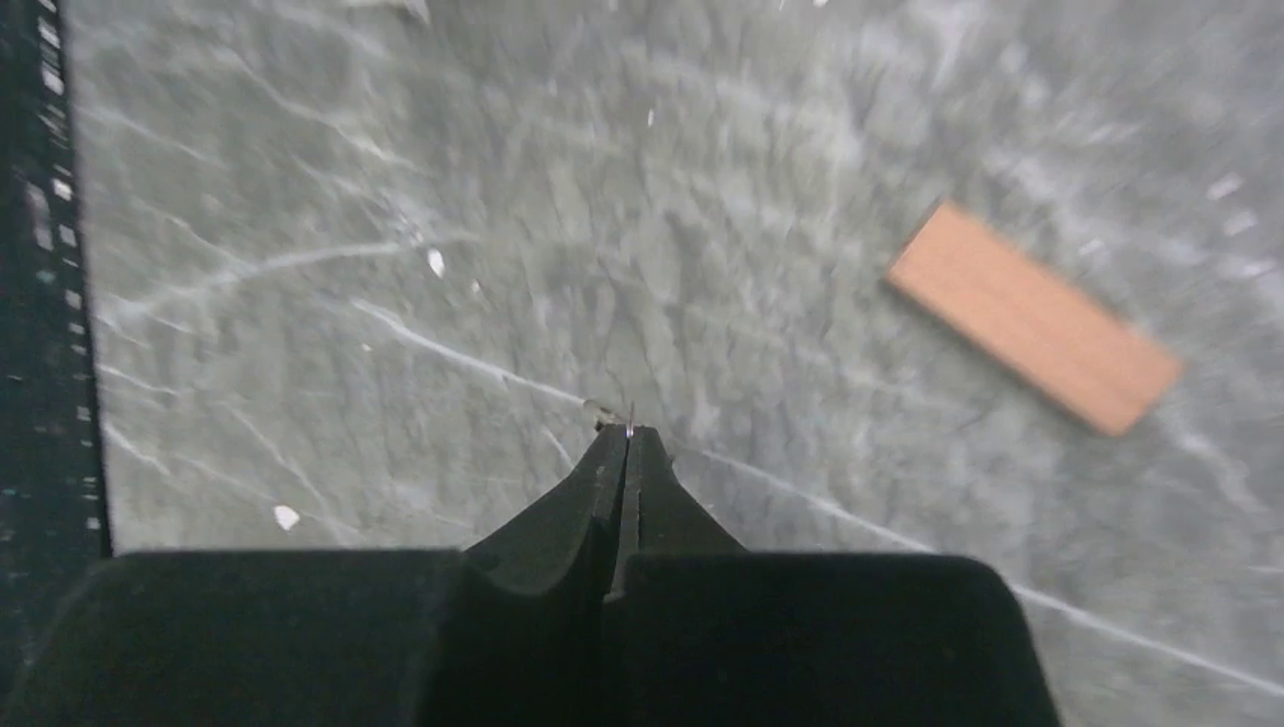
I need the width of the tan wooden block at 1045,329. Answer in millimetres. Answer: 26mm.
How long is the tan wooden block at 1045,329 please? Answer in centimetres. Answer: 7.6cm.
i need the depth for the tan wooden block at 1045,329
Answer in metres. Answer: 0.173m.
